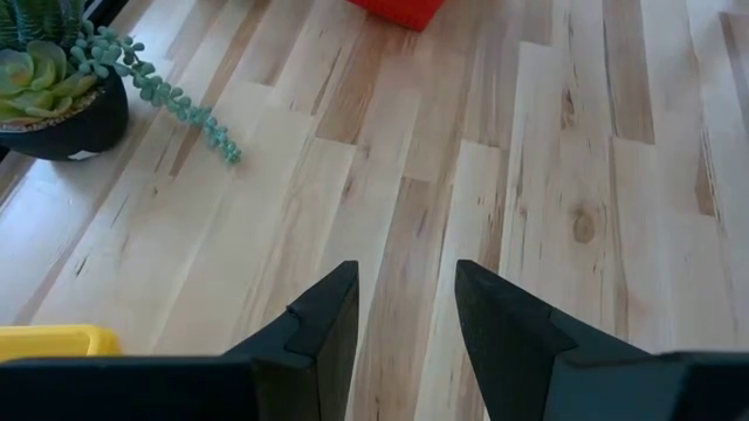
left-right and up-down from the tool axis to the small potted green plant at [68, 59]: left 229 millimeters; up 68 millimeters
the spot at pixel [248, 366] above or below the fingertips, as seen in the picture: below
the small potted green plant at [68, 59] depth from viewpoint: 264 millimeters
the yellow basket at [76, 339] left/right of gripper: left
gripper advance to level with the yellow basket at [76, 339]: 59 millimeters
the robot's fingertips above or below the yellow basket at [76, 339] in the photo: above
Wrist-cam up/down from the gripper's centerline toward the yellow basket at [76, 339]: down
